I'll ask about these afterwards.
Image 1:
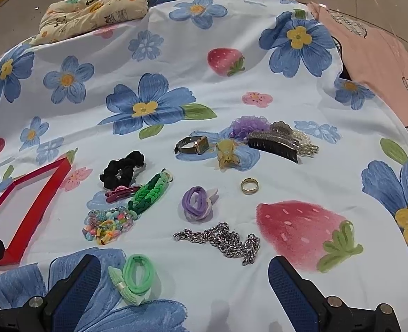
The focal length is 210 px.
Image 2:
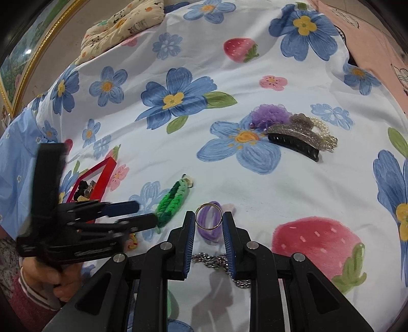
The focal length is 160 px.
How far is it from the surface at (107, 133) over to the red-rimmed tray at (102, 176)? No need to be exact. 27 cm.
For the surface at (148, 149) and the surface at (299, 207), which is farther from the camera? The surface at (148, 149).
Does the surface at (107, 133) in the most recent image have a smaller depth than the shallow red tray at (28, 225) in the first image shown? Nope.
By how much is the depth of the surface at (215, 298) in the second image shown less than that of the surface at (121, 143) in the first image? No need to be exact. 32 cm.
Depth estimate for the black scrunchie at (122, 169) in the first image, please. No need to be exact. 33 cm.
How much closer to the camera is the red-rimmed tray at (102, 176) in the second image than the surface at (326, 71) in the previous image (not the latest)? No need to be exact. 16 cm.
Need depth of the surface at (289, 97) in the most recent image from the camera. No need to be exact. 31 cm.
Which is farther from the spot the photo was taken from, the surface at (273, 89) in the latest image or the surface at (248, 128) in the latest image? The surface at (273, 89) in the latest image.
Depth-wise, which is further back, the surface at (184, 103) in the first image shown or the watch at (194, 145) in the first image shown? The surface at (184, 103) in the first image shown.
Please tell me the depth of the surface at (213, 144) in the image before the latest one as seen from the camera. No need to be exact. 38 cm.
